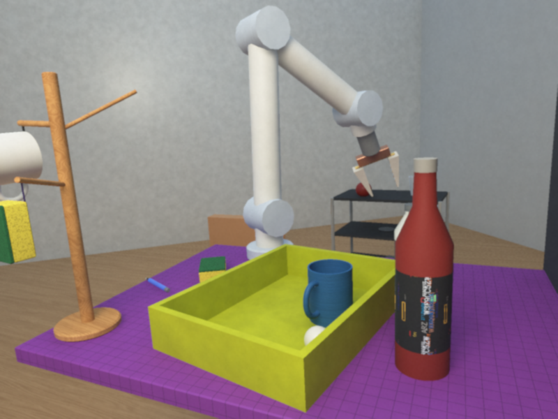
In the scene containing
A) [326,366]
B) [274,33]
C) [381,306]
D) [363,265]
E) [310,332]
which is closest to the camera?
[326,366]

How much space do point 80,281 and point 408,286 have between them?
1.874 feet

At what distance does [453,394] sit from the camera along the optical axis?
52.4 cm

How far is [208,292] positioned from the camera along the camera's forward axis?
760 mm

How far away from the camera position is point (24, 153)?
718mm

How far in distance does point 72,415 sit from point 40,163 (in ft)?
4.653

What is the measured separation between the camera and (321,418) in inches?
19.47

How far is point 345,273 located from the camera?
696 mm

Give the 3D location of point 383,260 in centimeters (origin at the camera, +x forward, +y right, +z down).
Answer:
(82.7, 21.3, 10.4)

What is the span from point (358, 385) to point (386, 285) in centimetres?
20.6

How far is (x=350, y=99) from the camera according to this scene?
3.716ft

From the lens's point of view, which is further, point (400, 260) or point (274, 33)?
point (274, 33)

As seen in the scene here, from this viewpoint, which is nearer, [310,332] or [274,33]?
[310,332]

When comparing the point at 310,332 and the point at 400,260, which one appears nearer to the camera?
the point at 400,260

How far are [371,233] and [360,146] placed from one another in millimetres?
928

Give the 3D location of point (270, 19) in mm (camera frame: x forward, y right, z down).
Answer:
(974, -21, -458)

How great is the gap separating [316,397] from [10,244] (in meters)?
0.482

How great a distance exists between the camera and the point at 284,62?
104.7 centimetres

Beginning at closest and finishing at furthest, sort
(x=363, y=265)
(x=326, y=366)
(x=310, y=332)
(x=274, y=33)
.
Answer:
(x=326, y=366)
(x=310, y=332)
(x=363, y=265)
(x=274, y=33)

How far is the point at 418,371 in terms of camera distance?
0.556m

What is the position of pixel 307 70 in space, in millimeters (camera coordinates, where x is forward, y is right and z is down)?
(1063, 74, -364)

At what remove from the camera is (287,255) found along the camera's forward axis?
3.180ft

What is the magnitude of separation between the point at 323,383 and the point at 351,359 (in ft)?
0.292
